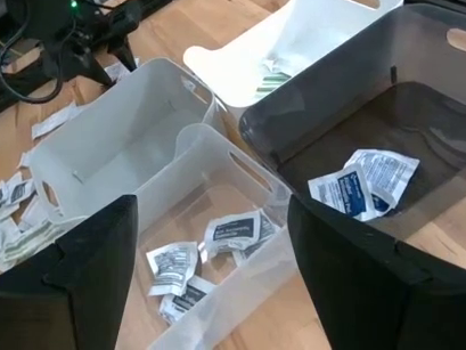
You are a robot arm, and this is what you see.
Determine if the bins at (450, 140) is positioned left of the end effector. No.
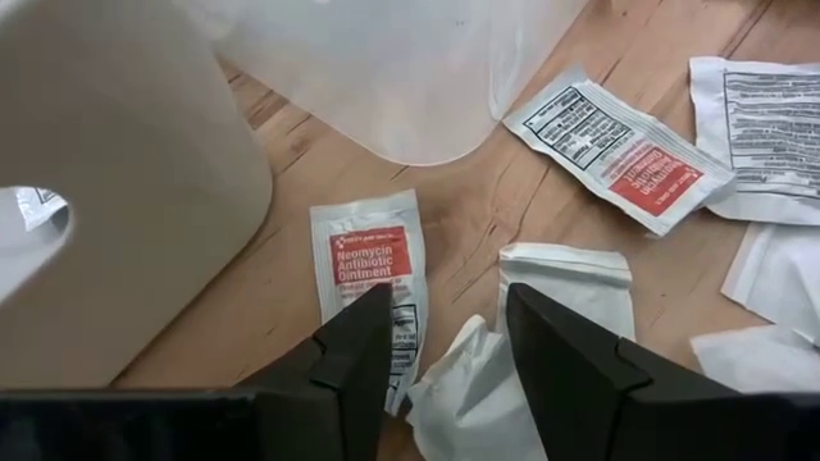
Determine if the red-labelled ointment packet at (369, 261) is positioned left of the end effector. Yes.
